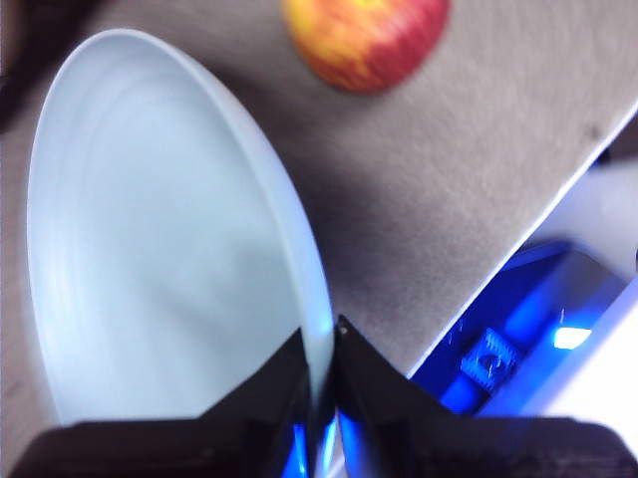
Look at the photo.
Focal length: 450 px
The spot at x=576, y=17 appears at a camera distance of 21.2 cm.
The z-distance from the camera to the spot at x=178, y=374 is 19.7 cm.
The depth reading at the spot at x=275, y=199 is 10.8 cm.
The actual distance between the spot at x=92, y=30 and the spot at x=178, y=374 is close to 20.5 cm.
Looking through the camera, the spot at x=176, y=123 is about 16.4 cm away.
